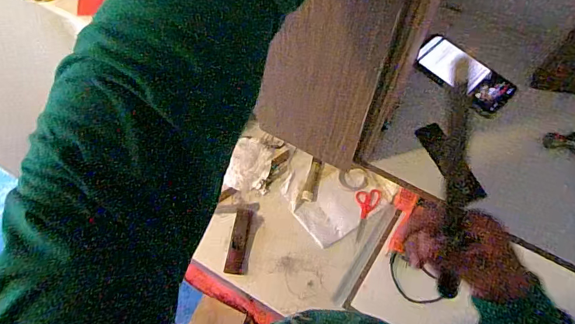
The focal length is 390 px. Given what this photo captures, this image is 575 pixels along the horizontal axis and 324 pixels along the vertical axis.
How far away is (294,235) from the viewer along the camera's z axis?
1164 mm

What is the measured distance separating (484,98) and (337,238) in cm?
64.5

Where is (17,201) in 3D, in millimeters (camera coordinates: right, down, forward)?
(-162, 24, 227)

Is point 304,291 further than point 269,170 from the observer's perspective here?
No

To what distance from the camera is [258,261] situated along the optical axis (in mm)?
1134

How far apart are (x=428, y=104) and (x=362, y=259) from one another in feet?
1.958

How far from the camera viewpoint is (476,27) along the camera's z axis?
625 millimetres

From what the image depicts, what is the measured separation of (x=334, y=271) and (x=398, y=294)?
7.34 inches

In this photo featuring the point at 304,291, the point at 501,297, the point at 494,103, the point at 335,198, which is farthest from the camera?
the point at 335,198

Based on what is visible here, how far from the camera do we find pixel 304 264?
1.127 meters

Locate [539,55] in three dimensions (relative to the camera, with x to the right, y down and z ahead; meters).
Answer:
(0.378, -0.159, 0.586)

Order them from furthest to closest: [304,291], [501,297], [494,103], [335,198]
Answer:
[335,198], [304,291], [494,103], [501,297]

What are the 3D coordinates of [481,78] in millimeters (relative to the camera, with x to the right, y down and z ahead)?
(313, -134, 630)

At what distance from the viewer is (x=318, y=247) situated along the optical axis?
1.142m

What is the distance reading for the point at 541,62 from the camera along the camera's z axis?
1.927ft

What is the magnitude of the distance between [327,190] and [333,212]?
0.070 meters

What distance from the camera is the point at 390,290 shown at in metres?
1.009

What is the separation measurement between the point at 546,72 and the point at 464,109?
0.125 meters

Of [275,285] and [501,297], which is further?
[275,285]

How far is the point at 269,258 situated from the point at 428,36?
74.9 cm

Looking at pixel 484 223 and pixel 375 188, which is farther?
pixel 375 188

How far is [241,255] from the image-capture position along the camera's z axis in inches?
44.80

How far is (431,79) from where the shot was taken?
0.632 metres
